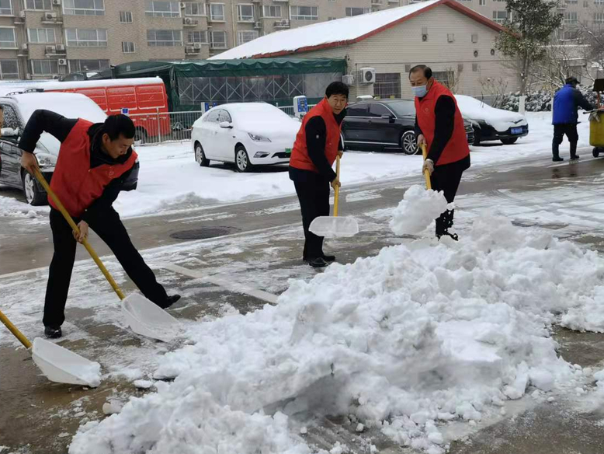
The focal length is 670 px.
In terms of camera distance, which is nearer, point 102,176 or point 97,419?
point 97,419

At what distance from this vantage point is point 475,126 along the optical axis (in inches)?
700

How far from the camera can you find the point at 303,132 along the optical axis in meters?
6.32

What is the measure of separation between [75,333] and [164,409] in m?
2.01

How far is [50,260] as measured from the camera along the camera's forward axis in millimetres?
7306

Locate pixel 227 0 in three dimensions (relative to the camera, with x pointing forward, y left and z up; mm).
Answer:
(54651, 6230, 18812)

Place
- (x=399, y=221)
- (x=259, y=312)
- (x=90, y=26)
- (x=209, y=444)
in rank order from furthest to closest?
(x=90, y=26) → (x=399, y=221) → (x=259, y=312) → (x=209, y=444)

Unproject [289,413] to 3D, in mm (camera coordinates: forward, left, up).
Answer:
(3329, 66, -911)

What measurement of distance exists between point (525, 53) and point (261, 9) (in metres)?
32.0

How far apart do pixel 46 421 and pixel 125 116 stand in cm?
197

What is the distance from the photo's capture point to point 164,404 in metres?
3.08

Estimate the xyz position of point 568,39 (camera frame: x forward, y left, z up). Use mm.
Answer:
(44873, -17494, 12365)

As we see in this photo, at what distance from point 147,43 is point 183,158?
36.0 meters

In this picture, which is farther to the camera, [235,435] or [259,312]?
[259,312]

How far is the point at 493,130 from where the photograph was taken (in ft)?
59.5

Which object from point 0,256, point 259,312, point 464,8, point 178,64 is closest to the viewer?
point 259,312

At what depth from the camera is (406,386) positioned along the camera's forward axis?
3535mm

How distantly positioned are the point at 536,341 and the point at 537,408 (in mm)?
617

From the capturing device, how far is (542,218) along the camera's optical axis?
8.41 metres

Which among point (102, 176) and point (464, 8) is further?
point (464, 8)

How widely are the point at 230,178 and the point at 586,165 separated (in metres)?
7.13

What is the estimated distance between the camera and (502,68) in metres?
38.4

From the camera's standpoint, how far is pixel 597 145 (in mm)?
14881
